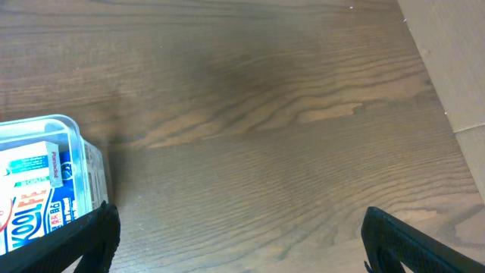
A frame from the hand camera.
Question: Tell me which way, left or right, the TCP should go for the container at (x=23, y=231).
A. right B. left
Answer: B

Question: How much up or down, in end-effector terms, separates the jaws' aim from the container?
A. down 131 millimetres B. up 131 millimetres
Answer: A

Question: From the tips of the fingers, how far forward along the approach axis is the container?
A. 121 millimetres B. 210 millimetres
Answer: A

